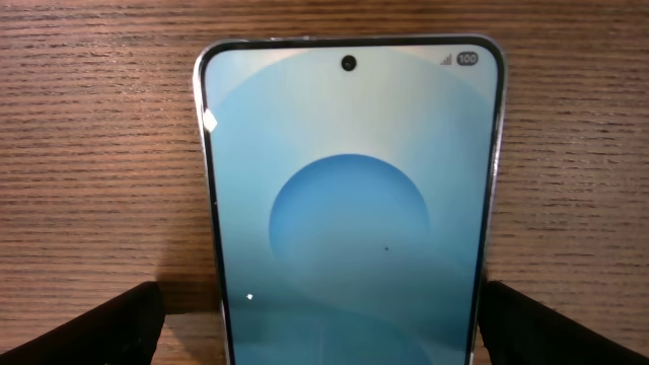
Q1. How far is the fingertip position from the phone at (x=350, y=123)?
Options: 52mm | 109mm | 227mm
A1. 52mm

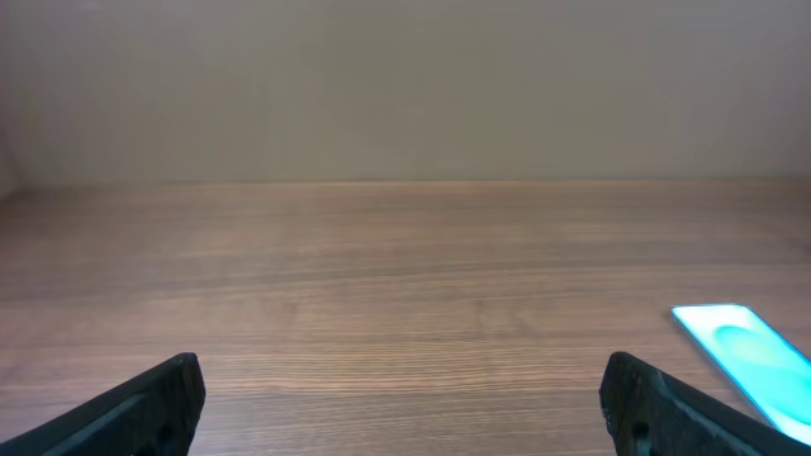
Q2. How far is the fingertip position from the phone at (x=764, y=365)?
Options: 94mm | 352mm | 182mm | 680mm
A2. 352mm

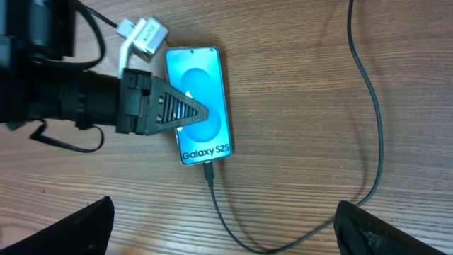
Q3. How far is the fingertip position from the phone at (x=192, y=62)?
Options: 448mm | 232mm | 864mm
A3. 232mm

